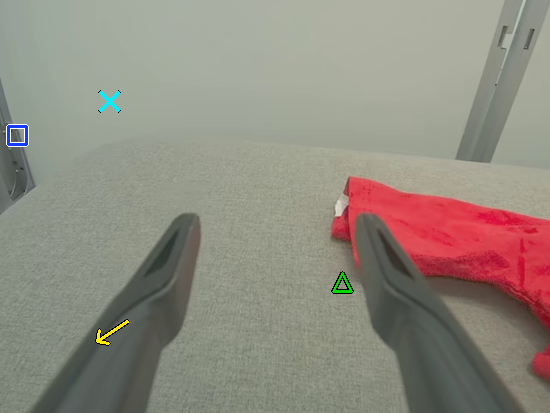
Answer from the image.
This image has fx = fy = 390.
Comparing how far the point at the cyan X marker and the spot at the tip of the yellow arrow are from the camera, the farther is the point at the cyan X marker.
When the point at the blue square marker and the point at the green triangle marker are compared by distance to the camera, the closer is the point at the green triangle marker.
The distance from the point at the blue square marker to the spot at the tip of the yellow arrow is 95.8 cm.
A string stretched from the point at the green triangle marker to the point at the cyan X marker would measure 69.3 cm.
